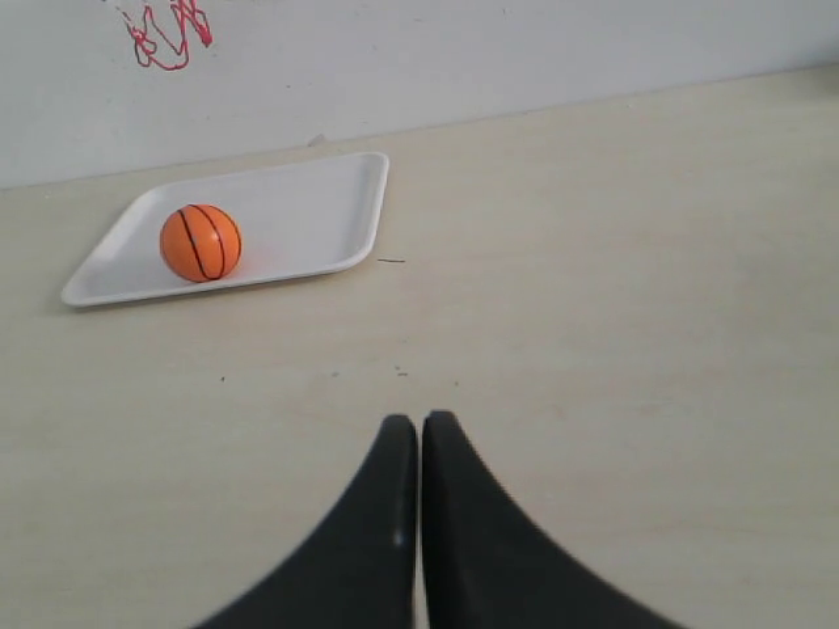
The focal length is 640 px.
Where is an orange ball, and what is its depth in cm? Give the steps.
Position in the image: (199, 236)
Edge pixels: (201, 205), (201, 281)
Apparent span = 281 − 205 = 76 px
Real span ≈ 5.7 cm
Distance = focal length × real span ÷ apparent span = 640 × 5.7 ÷ 76 = 48.0 cm
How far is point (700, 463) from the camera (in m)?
0.301
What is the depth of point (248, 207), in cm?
60.6
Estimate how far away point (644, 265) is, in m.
0.426
